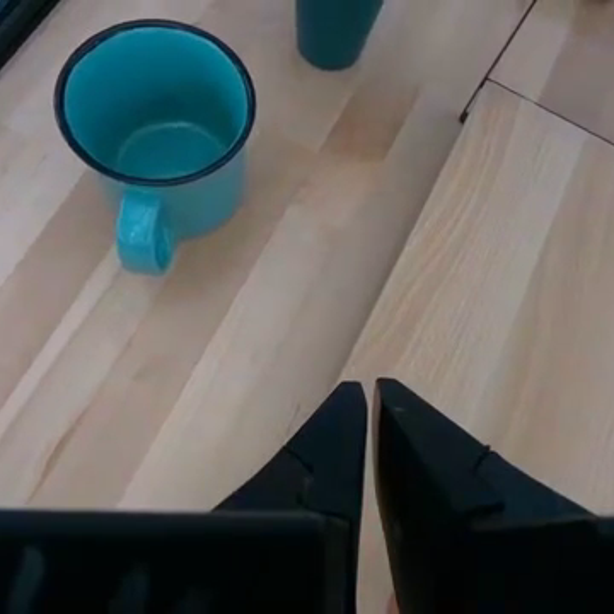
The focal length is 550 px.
Someone who gets it wrong says the handle at (x=145, y=241) is on which side of the gripper in the camera view, right or left?
A. right
B. left
=> A
Would a rule saying the gripper must be to the right of the teal mug at (x=156, y=99), in the camera's view, be satisfied?
A. yes
B. no
=> A
